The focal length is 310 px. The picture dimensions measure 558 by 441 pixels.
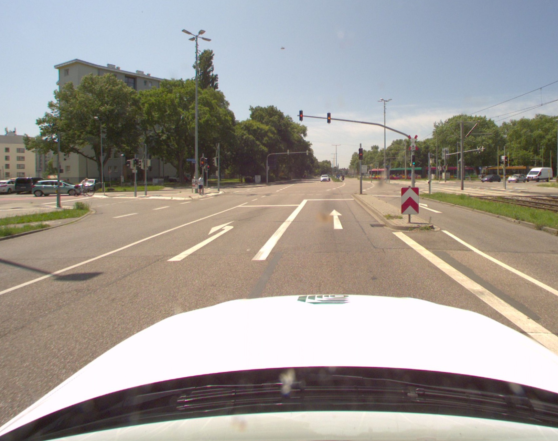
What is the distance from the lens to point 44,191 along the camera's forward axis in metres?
31.3

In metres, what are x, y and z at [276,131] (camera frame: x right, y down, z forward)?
(-0.39, -17.08, 59.71)

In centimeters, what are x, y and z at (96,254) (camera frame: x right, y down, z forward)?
(-366, 64, 711)

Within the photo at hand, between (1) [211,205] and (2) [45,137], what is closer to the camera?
(1) [211,205]

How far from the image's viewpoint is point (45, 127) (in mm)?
48039

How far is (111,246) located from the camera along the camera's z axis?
778cm

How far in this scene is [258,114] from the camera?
62.2 meters

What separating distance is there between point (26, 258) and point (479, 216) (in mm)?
12903

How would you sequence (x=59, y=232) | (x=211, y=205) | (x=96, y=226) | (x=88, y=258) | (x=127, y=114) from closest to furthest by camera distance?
(x=88, y=258) → (x=59, y=232) → (x=96, y=226) → (x=211, y=205) → (x=127, y=114)

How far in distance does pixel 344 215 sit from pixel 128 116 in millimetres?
48380

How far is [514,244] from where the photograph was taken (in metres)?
6.45

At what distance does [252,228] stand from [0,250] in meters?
5.64

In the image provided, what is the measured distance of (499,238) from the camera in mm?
7053

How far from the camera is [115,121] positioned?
161 ft

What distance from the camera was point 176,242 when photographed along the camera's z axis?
26.0 feet

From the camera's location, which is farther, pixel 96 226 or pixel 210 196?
pixel 210 196

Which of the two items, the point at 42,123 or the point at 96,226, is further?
the point at 42,123

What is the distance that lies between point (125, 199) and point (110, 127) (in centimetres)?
3161

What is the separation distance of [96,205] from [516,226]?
2190cm

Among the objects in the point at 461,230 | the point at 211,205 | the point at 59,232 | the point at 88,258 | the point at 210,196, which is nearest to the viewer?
the point at 88,258

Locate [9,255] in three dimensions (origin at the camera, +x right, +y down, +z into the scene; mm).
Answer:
(-5482, 646, 7428)

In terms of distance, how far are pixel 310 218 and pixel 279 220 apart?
1.07m

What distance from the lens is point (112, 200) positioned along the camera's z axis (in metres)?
25.1
